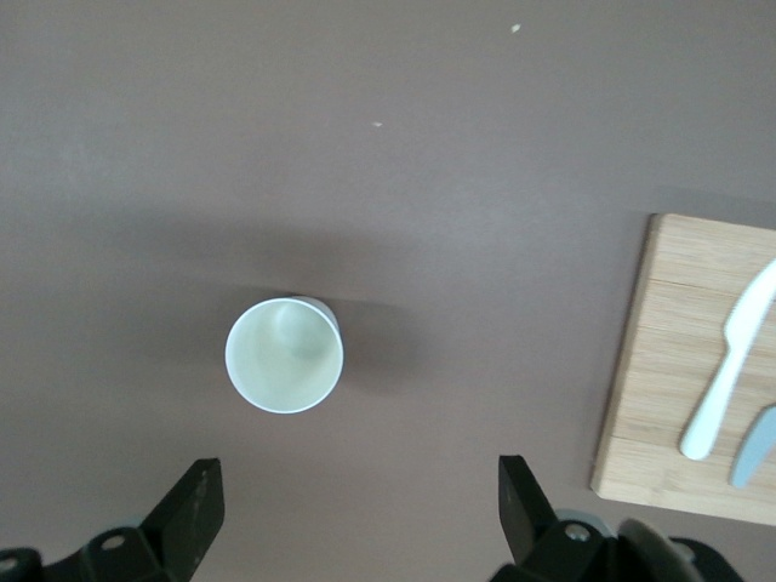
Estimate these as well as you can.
1. fingertips to the white cup seen at (284, 344), forward component along the gripper's axis only?
22.1 centimeters
2. Need the left-right offset of the white cup seen at (284, 344) wrt the fingertips.
7.4 centimeters left
